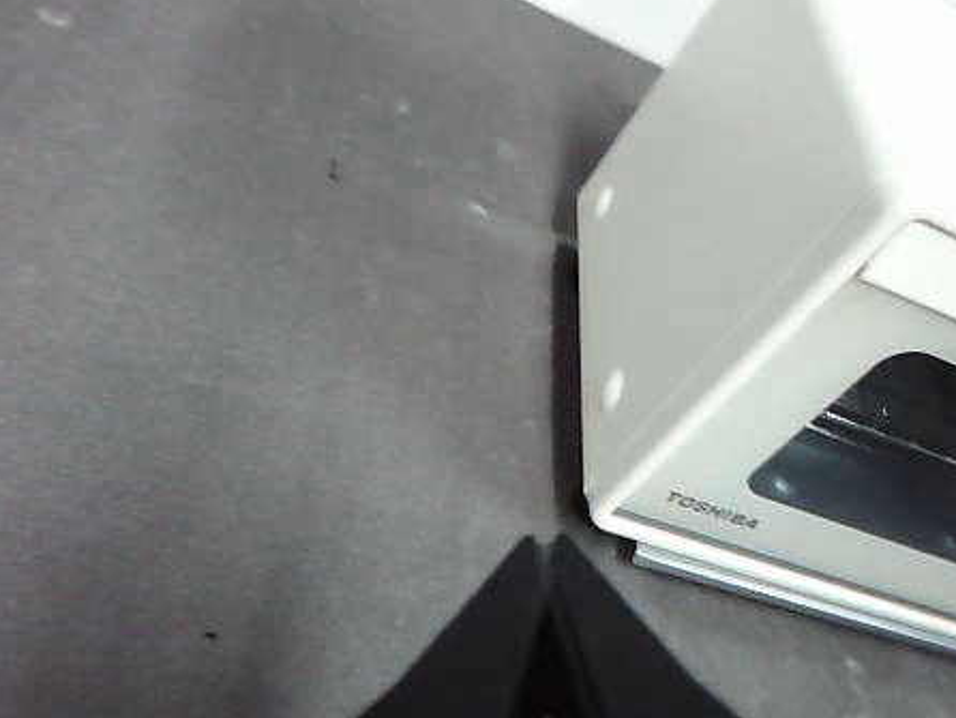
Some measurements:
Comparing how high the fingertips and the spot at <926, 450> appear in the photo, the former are lower.
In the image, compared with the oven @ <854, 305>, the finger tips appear lower.
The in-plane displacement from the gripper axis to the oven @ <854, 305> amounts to 4 in right and 1 in down.
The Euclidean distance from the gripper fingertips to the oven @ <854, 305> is 8 in.
